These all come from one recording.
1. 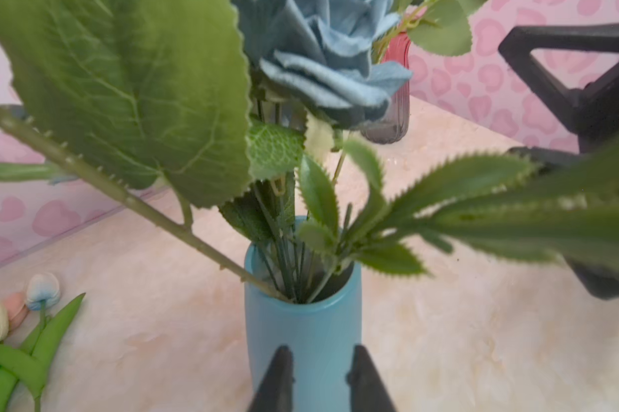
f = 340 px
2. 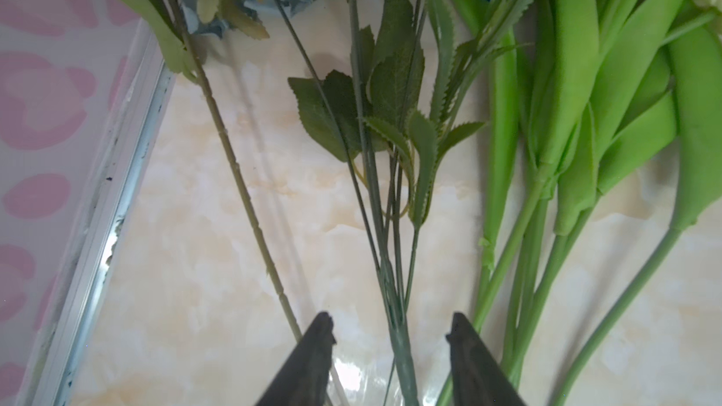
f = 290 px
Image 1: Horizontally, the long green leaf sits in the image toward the left.
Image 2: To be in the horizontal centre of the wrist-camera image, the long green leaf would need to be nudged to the left.
